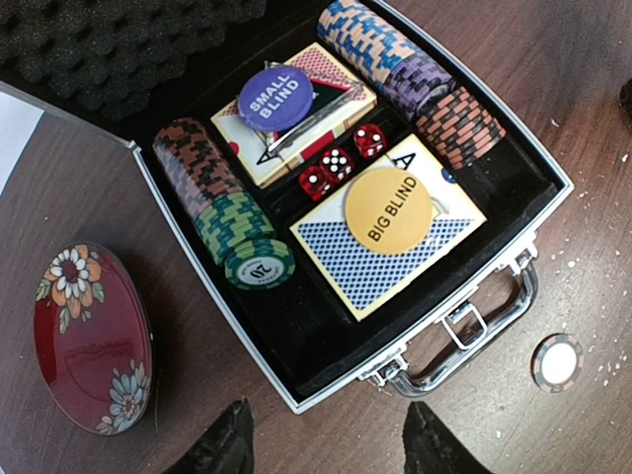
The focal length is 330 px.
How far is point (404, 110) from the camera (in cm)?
18.0
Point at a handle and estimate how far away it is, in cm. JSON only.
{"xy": [411, 387], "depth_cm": 17.1}
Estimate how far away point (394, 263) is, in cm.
17.2
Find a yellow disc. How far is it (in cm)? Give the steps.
Location: (389, 204)
Opposite edges: (346, 211), (432, 211)
Size in pixels = 432 − 346 = 86 px
Physical size ≈ 4.6 cm
Depth = focal length × physical size / size in pixels = 330 × 4.6 / 86 = 17.7 cm
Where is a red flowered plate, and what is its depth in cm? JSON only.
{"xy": [93, 336], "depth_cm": 22.0}
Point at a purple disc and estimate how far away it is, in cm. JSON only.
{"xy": [275, 99], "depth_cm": 18.2}
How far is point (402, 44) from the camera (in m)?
0.17
